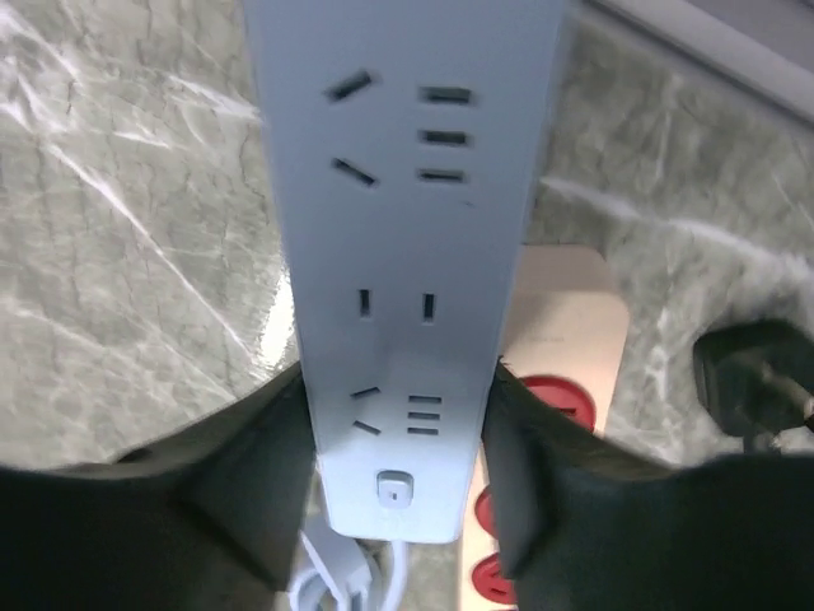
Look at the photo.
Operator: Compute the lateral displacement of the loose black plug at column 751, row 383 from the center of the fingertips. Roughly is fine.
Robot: Right by 12 centimeters
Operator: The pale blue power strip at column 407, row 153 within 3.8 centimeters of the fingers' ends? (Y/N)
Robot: N
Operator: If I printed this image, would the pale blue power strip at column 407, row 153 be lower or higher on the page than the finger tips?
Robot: Higher
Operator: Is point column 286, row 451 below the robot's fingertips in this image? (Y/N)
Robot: Y
